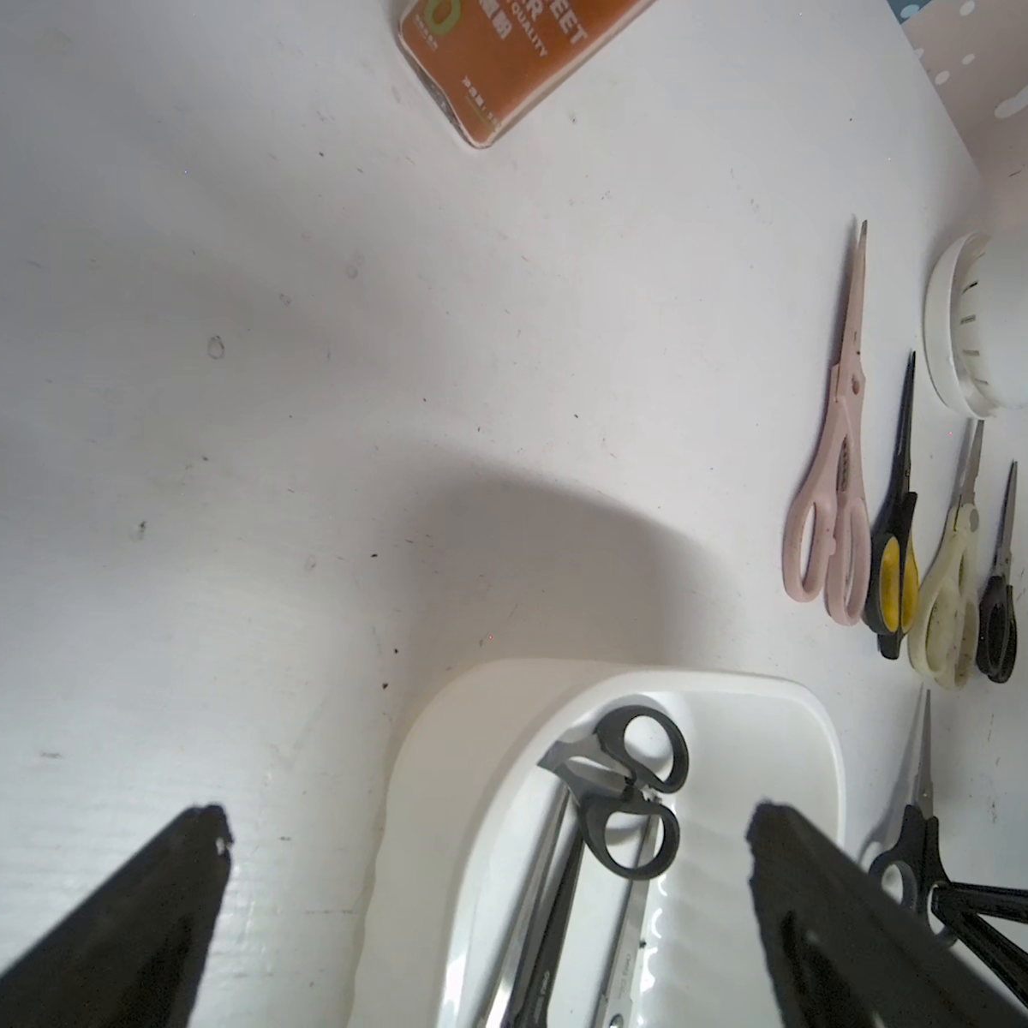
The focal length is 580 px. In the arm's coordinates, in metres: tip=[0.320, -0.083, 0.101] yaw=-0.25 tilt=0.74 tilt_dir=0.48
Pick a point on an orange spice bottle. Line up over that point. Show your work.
Orange spice bottle: pixel (492, 51)
Going straight down, the gripper lands at: (317, 687)
Error right in the image ≈ 0.038 m
Error up in the image ≈ 0.168 m
Image right, in the arm's axes = (cos(yaw), sin(yaw)) = (cos(-0.25), sin(-0.25)) = (0.969, -0.247)
Image up, in the arm's axes = (-sin(yaw), cos(yaw)) = (0.247, 0.969)
Move = error right × image right + error up × image up = 0.038 × (0.969, -0.247) + 0.168 × (0.247, 0.969) = (0.078, 0.153) m
Goal = tip + move = (0.320, -0.083) + (0.078, 0.153) = (0.398, 0.070) m
Distance to move = √(0.078² + 0.153²) = 0.172 m
Lined up before the move (within 0.02 m)? 0.172 ≥ 0.02, so no
